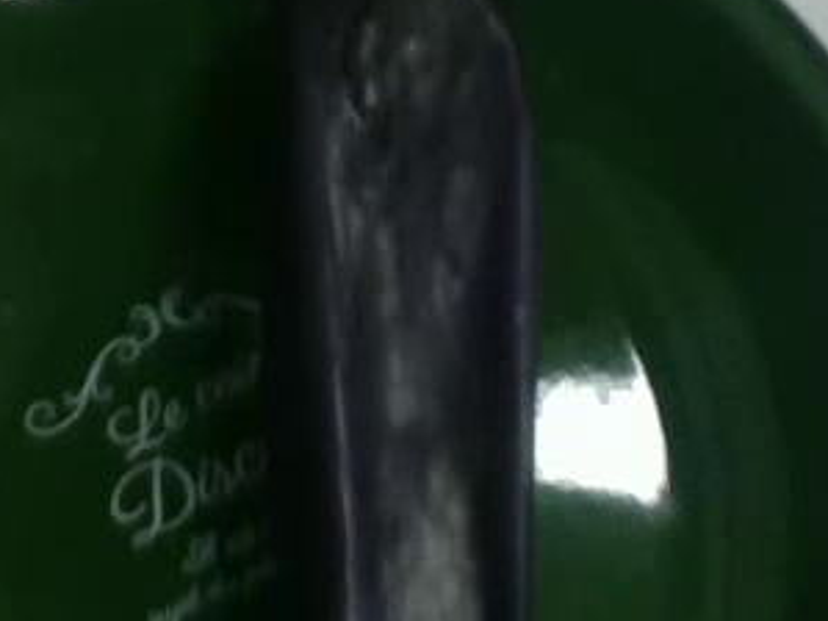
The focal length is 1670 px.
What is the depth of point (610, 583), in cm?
25.3
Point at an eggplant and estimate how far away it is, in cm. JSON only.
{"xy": [400, 530], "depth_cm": 23.0}
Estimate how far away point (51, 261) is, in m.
0.262
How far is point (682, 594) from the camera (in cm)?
25.3
